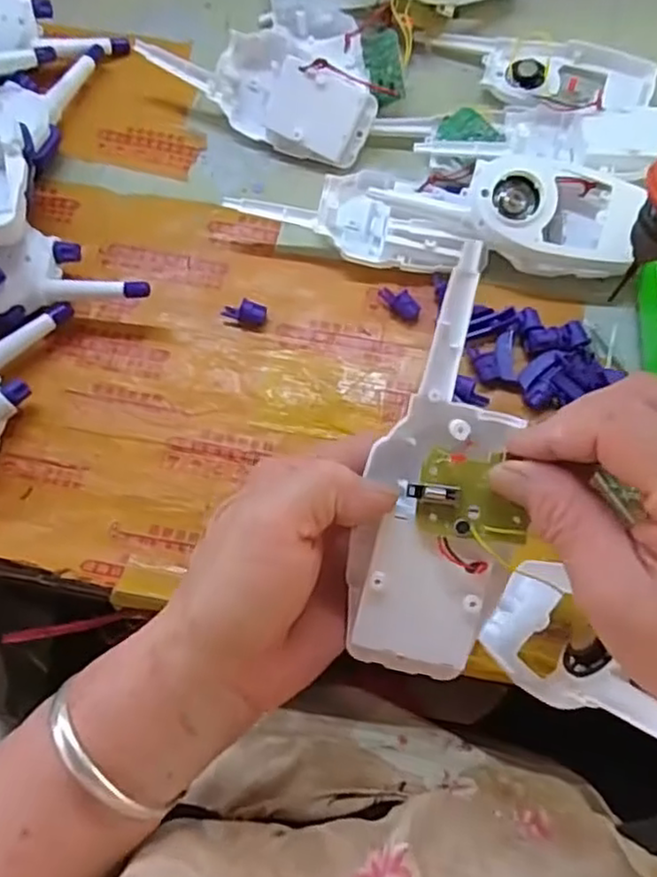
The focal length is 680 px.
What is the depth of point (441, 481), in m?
0.25
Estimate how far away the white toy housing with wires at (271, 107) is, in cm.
45.6
